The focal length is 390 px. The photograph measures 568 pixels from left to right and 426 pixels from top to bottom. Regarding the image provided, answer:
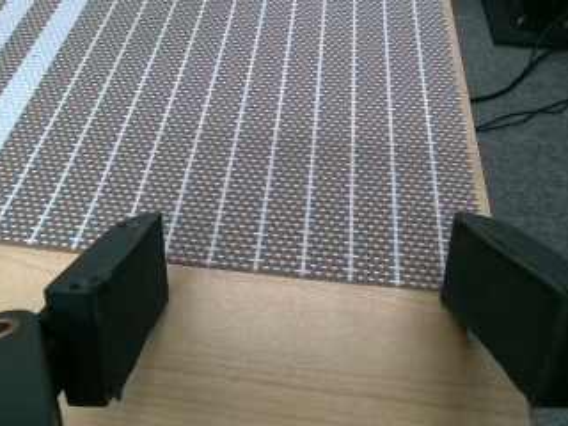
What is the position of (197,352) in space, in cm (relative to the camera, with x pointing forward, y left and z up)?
(9.6, 2.2, -3.5)

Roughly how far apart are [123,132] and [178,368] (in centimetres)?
8.0

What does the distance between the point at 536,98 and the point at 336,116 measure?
1206 millimetres

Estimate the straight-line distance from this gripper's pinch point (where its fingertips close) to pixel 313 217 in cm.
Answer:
0.7

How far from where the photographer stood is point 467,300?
8.2 cm

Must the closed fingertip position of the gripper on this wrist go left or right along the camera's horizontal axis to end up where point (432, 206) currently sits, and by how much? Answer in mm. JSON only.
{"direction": "right", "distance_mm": 39}

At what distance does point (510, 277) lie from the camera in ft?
0.227

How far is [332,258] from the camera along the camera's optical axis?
11.0cm

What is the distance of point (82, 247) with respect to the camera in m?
0.108

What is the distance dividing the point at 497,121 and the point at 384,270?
110.8 cm

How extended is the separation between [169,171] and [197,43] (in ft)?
0.204

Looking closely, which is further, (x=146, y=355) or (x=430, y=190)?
(x=430, y=190)

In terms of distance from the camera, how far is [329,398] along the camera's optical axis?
9.2cm

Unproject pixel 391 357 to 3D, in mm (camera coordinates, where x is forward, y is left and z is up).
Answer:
(97, -27, -36)

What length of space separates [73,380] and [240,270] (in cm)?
5.2

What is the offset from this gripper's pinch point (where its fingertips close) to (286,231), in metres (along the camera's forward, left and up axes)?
(0.001, 0.005, 0.001)

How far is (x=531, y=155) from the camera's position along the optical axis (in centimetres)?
98.7

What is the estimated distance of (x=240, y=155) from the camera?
127mm

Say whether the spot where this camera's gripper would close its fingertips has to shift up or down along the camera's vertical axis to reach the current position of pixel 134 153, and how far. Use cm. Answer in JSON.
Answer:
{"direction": "up", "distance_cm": 2.6}

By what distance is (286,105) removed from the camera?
0.453 feet

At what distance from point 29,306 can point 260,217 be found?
0.219 ft

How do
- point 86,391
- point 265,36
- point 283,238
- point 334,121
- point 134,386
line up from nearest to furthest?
point 86,391
point 134,386
point 283,238
point 334,121
point 265,36

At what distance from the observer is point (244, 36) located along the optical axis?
156mm

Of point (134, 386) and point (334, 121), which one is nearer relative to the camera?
point (134, 386)

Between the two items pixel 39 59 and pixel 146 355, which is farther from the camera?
pixel 39 59

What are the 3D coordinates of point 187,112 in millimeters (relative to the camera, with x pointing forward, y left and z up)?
(135, 34, 35)

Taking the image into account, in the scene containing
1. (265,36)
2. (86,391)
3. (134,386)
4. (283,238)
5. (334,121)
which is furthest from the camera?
(265,36)
